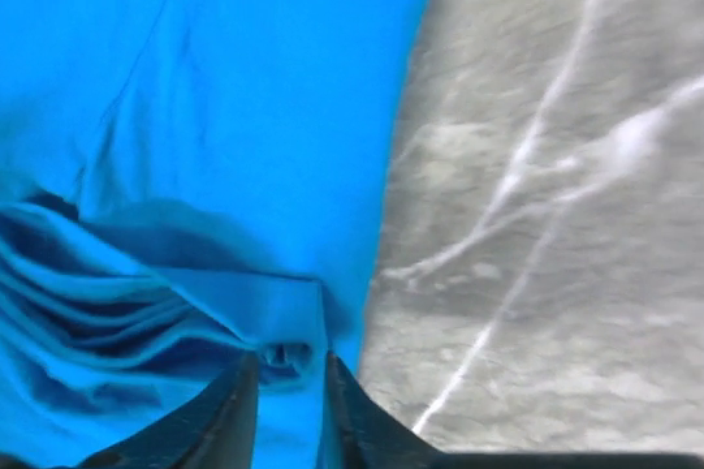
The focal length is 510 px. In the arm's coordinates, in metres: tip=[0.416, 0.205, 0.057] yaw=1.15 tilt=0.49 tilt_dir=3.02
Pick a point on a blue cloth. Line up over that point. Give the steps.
Blue cloth: at (133, 181)
Where the gripper would land: (295, 349)
Gap right in the image ≈ -0.055 m
Gap up in the image ≈ 0.048 m
Image right, in the arm's axes = (cos(yaw), sin(yaw)) = (cos(1.15), sin(1.15)) = (0.408, 0.913)
Image up, in the arm's axes = (-sin(yaw), cos(yaw)) = (-0.913, 0.408)
Move = gap right × image right + gap up × image up = -0.055 × (0.408, 0.913) + 0.048 × (-0.913, 0.408) = (-0.066, -0.031) m
Target = tip + move = (0.416, 0.205) + (-0.066, -0.031) = (0.350, 0.174) m
Length of the move = √((-0.066)² + (-0.031)²) = 0.073 m
Lined up to begin with (within 0.02 m)? 0.073 ≥ 0.02, so no
